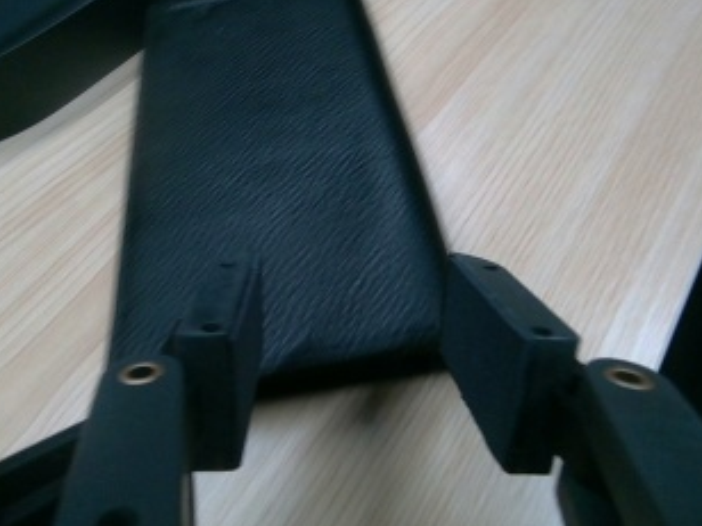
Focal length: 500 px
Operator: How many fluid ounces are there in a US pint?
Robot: 16 fluid ounces
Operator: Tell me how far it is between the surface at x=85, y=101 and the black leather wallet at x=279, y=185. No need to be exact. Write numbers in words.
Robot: one hundred sixteen millimetres
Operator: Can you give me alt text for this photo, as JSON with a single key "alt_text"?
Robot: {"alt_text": "Black gripper fingers at the near end of a dark, textured rectangular object on a light wood-grain surface"}
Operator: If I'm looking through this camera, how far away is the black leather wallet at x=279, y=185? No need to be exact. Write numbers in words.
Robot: one hundred fifty-three millimetres
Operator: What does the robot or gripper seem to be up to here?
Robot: It seems to be grasping, or about to grasp, a flat dark object on a wooden-looking surface.
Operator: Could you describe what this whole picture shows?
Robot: A dark, textured, leather-like rectangular object lies on a light wood-grain surface. Two black gripper fingers reach in from the bottom of the view, one of them by the object's right corner and the other over its left part. Other dark shapes show at the edges, and the picture is a little blurry.
